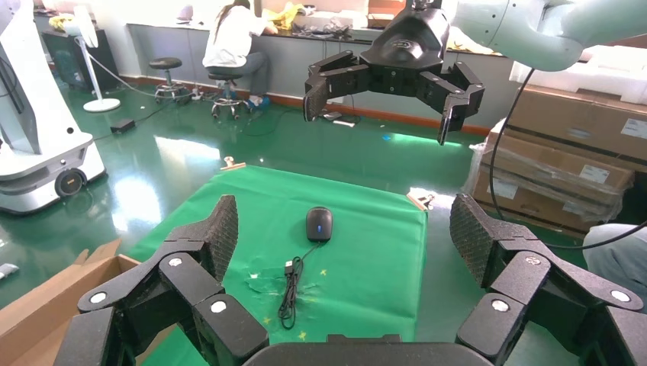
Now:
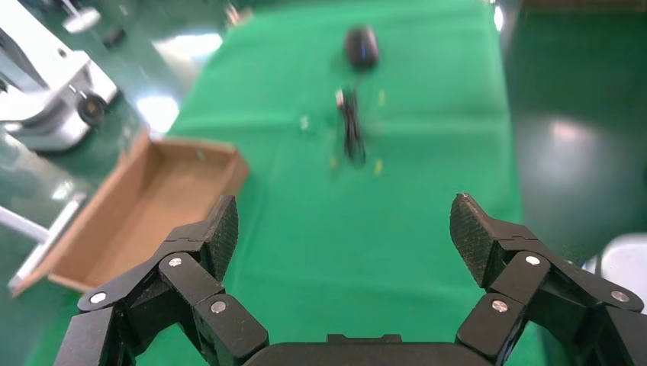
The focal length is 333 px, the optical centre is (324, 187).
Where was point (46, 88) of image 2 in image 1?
[38, 153]
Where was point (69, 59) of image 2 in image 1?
[74, 135]
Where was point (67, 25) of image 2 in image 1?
[86, 103]
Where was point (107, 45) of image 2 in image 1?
[113, 129]
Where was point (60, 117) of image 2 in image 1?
[35, 181]
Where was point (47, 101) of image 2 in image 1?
[32, 164]
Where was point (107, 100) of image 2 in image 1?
[90, 178]
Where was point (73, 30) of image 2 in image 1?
[89, 108]
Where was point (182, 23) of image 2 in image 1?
[189, 132]
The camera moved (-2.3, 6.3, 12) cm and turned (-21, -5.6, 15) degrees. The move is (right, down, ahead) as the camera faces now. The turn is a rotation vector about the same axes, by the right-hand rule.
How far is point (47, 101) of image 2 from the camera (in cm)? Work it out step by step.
Match in image 1: (32, 164)
Lens distortion: small
Corrected for the turn = (32, 164) rotated by (21, 5.6, -15) degrees = (61, 115)
Shift in x = 61 − 47 = 14 px
Pixels from centre = 61 − 324 = -263 px
Depth = (focal length × move right − pixels from centre × move ahead) / shift = (333 × (-2.3) − (-263) × 12) / 14 = (-765.9 − (-3156)) / 14 = 2390.1 / 14 = 170.7 cm
